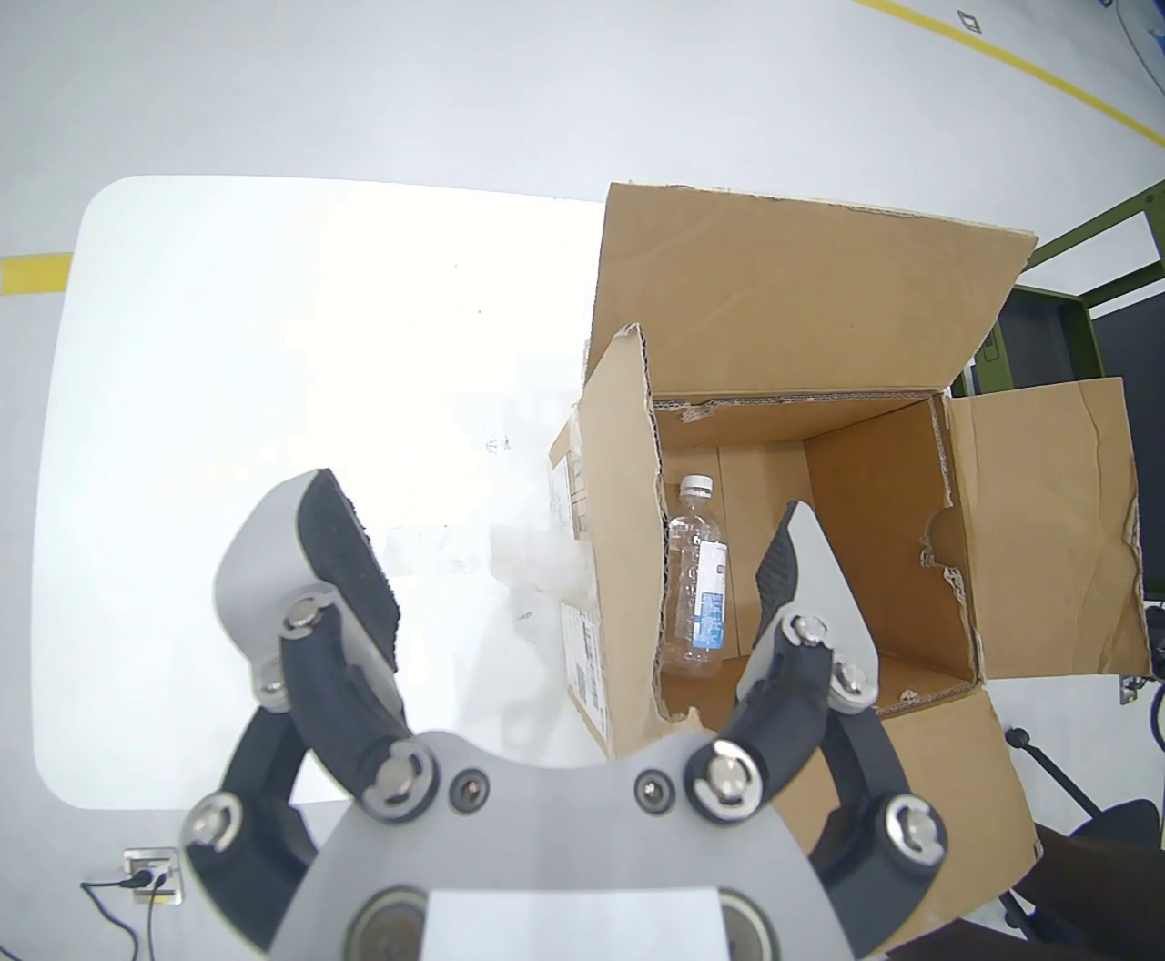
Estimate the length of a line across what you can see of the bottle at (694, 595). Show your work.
True size ≈ 18.5 cm
Opposite edges: (690, 677), (701, 475)
Apparent size = √((701 - 690)² + (677 - 475)²) = 202 px
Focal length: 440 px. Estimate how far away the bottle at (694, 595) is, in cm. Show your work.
Depth = focal length × true size / apparent size = 440 × 18.5 / 202 = 40.3 cm
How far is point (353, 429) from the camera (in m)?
0.404
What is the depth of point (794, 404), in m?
0.331
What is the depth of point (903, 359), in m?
0.312
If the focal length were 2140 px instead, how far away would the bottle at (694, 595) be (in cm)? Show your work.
Depth = focal length × true size / apparent size = 2140 × 18.5 / 202 = 196.0 cm
